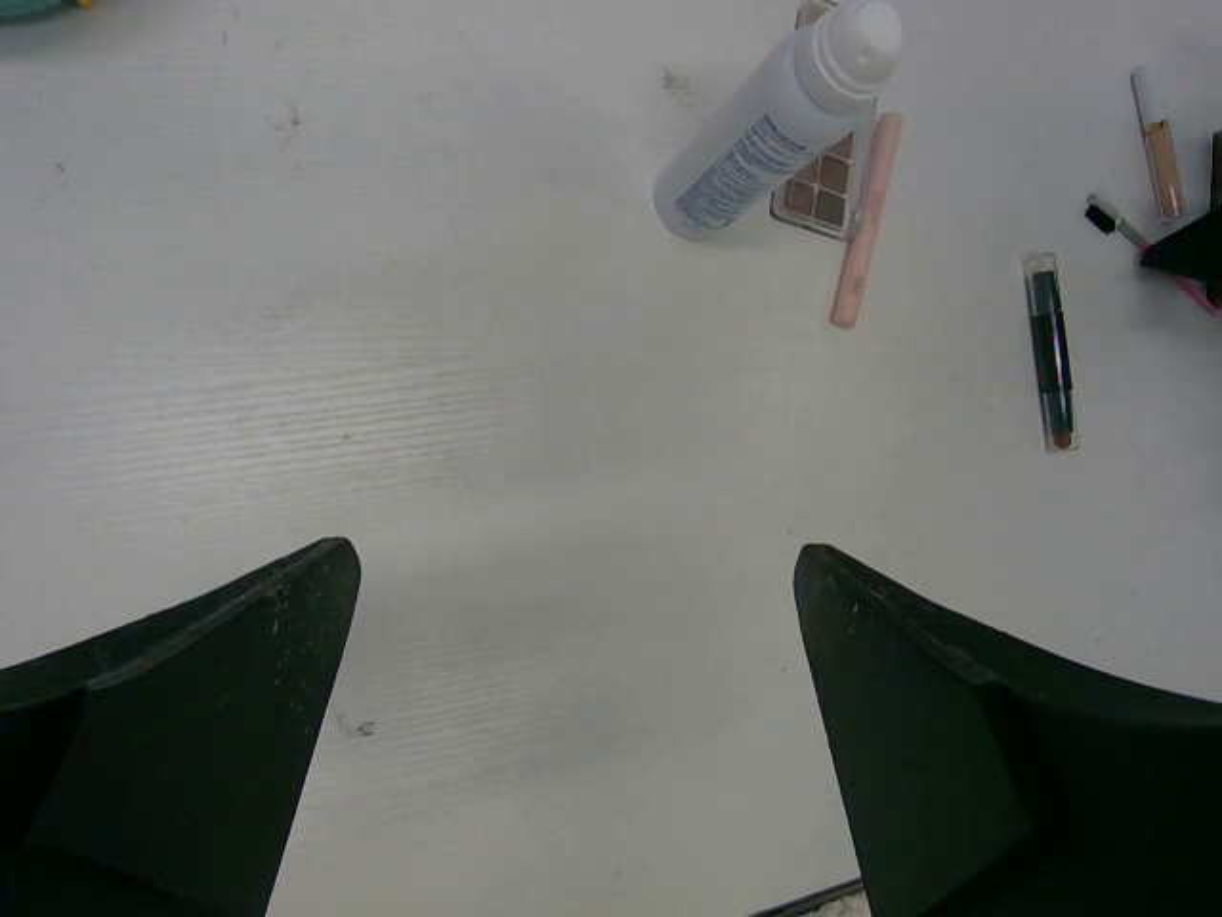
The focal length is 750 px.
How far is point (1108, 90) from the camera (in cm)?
49.0
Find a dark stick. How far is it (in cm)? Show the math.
Location: (1051, 350)
Endpoints: (1038, 254), (1063, 449)
Size in the image = √((1063 − 1038)² + (449 − 254)²) = 197 px
Real size ≈ 12.3 cm
Distance from the camera = focal length × real size / size in the image = 750 × 12.3 / 197 = 46.8 cm
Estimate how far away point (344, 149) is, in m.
0.340
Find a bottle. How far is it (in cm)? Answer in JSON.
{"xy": [774, 125], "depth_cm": 28.5}
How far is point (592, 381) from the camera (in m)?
0.371
